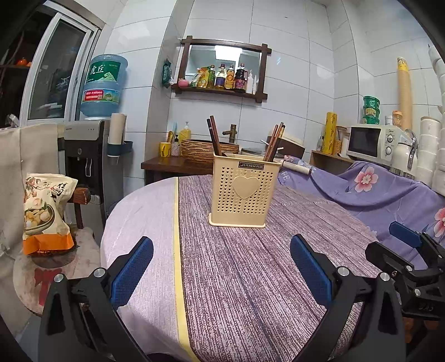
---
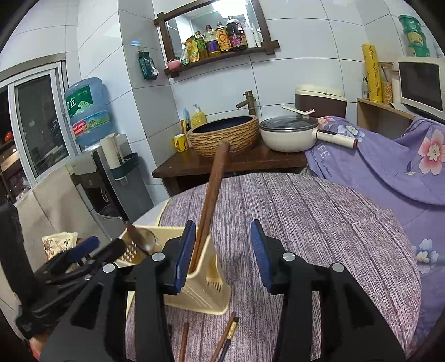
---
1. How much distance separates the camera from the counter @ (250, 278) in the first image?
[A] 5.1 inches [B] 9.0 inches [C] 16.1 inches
[B] 9.0 inches
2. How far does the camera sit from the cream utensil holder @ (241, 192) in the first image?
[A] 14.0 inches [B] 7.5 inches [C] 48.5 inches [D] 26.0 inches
[A] 14.0 inches
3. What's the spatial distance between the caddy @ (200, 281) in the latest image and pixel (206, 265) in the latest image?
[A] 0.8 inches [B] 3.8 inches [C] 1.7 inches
[A] 0.8 inches
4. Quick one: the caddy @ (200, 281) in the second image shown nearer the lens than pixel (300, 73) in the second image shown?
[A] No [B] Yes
[B] Yes
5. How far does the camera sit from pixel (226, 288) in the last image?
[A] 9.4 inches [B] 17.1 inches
[A] 9.4 inches
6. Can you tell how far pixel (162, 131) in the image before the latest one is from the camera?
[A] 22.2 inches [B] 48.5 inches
[B] 48.5 inches
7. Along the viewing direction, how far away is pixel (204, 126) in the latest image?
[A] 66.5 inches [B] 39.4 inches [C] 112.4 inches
[B] 39.4 inches
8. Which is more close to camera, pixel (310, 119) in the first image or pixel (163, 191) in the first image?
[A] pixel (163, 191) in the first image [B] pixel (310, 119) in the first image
[A] pixel (163, 191) in the first image
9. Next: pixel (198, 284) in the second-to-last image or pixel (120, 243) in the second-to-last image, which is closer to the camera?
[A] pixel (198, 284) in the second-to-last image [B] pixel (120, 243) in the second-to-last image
[A] pixel (198, 284) in the second-to-last image
